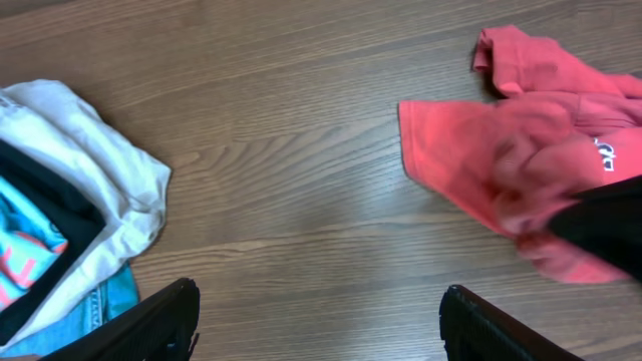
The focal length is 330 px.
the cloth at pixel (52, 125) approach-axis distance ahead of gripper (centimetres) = 27
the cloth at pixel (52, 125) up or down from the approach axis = down
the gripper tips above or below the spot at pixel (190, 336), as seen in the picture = above
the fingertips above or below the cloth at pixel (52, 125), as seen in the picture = below
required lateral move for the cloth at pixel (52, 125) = left
